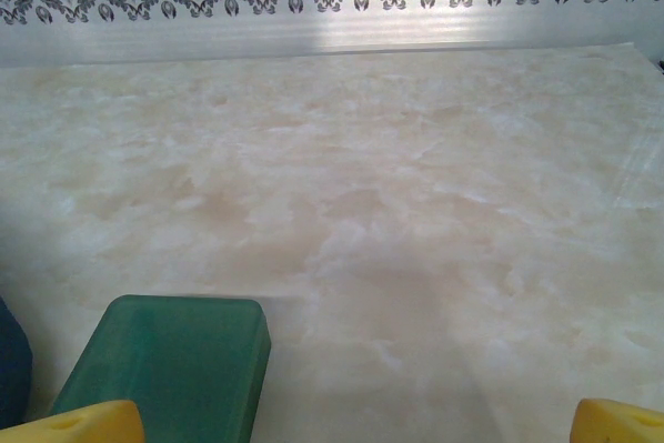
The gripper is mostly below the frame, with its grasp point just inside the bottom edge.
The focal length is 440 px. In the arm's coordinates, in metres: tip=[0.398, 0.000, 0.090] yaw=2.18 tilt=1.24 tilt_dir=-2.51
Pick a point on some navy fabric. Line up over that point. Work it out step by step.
Navy fabric: pixel (16, 353)
Where the gripper would land: below the picture
Offset right in the picture ~ -0.150 m
Offset up in the picture ~ 0.062 m
Picture right, in the arm's axes = (cos(yaw), sin(yaw)) = (cos(2.18), sin(2.18)) = (-0.572, 0.820)
Picture up, in the arm's axes = (-sin(yaw), cos(yaw)) = (-0.820, -0.572)
Move = offset right * picture right + offset up * picture up = -0.150 * (-0.572, 0.820) + 0.062 * (-0.820, -0.572) = (0.035, -0.158) m
New position = tip + move = (0.398, 0.000) + (0.035, -0.158) = (0.433, -0.158) m
Distance to move = sqrt(0.035**2 + (-0.158)**2) = 0.162 m
Lined up before moving (within 0.02 m)? 0.162 >= 0.02, so no
